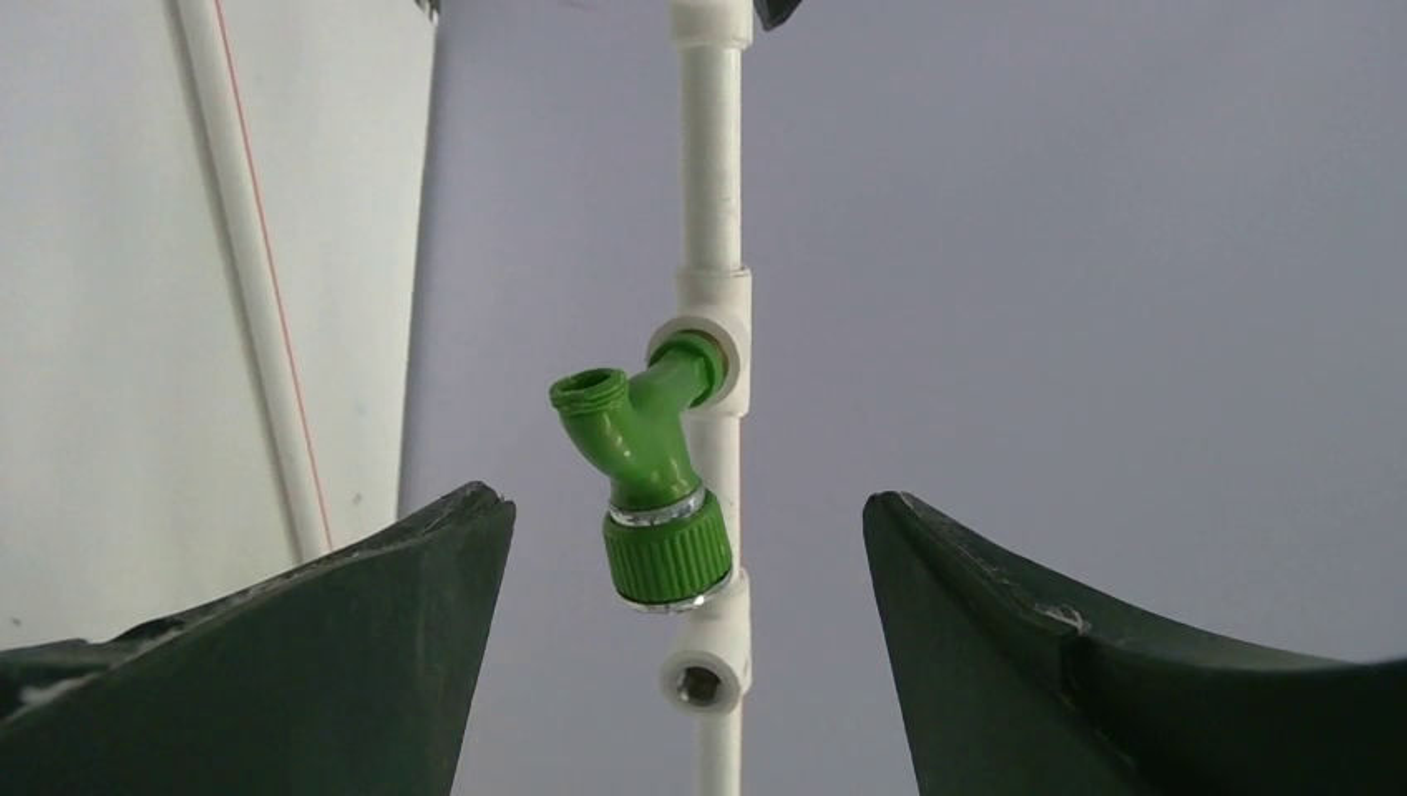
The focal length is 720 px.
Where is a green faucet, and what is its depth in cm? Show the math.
Pixel: (666, 534)
Endpoints: (636, 374), (711, 591)
Apparent size = √((711 - 636)² + (591 - 374)²) = 230 px
Physical size ≈ 6.7 cm
Depth = focal length · physical size / apparent size = 720 · 6.7 / 230 = 21.0 cm
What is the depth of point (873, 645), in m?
0.67
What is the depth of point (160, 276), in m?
0.46
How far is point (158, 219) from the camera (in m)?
0.46
